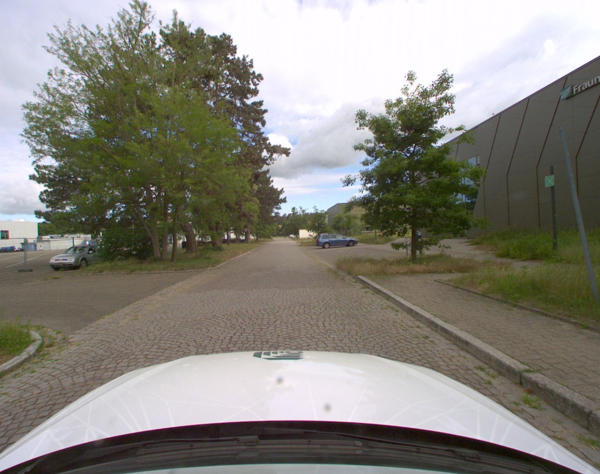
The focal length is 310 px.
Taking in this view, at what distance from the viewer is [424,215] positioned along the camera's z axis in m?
12.5

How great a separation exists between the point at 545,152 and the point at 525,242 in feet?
35.6

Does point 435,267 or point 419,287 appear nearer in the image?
point 419,287

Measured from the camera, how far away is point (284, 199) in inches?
2251

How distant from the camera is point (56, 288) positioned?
10.4 meters

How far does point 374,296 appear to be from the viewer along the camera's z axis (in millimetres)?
7645

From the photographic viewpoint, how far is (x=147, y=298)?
27.6 ft

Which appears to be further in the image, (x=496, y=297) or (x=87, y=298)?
(x=87, y=298)

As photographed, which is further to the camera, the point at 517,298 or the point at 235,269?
the point at 235,269

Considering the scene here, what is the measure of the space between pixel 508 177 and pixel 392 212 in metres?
18.6

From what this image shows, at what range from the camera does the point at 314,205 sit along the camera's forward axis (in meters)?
45.0

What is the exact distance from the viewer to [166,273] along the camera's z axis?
46.9 feet

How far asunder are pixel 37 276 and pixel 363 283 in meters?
16.4

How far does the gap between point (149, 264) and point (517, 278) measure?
52.4 feet

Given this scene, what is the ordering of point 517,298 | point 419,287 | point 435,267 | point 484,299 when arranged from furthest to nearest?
point 435,267
point 419,287
point 484,299
point 517,298

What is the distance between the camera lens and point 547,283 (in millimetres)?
5805

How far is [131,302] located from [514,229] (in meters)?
21.4

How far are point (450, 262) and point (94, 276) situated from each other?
1587 centimetres

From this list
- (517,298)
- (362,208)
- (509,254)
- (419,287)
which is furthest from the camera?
(509,254)

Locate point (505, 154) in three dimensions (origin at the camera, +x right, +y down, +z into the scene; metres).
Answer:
(15.69, -6.27, 25.05)

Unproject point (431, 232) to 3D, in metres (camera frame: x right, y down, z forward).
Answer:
(4.65, -0.18, 11.41)

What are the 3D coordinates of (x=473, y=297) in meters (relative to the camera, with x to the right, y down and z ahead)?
(3.48, 1.20, 6.54)

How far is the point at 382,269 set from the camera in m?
10.5
